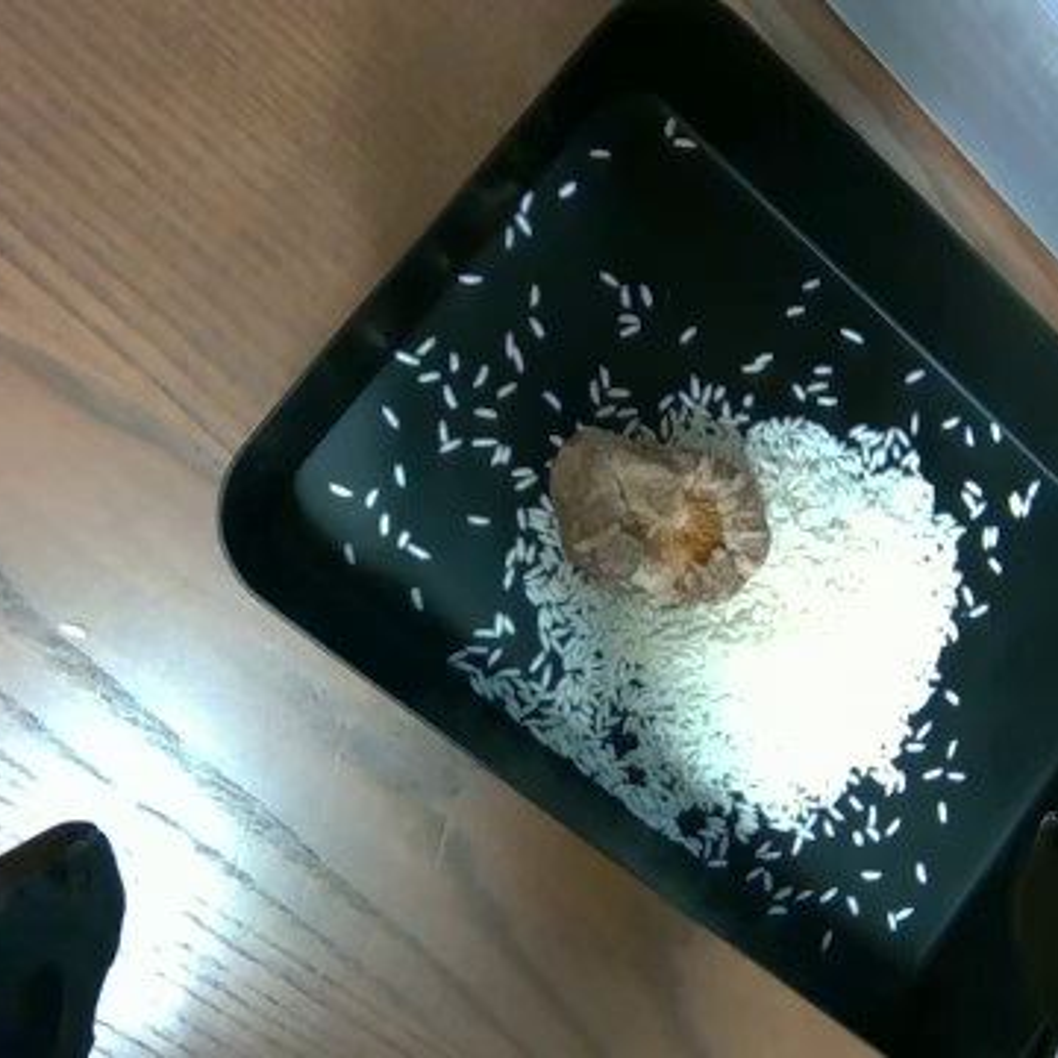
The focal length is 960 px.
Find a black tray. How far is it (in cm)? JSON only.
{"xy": [724, 216], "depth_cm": 28.3}
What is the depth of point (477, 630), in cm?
27.1
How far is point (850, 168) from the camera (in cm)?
26.2
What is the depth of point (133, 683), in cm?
25.4
